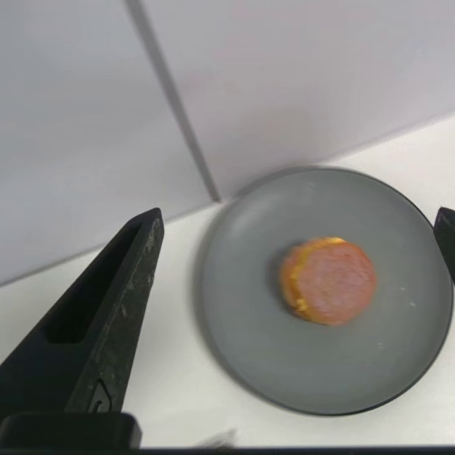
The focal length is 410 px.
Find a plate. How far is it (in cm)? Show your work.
Position in the image: (326, 370)
Edge pixels: (323, 414), (327, 169)
Apparent span = √((327 - 323)² + (414 - 169)²) = 245 px
Physical span ≈ 23.0 cm
Depth = focal length × physical span / apparent span = 410 × 23.0 / 245 = 38.5 cm
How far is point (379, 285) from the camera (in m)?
0.378
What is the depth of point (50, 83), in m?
0.236
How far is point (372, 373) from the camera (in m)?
0.347
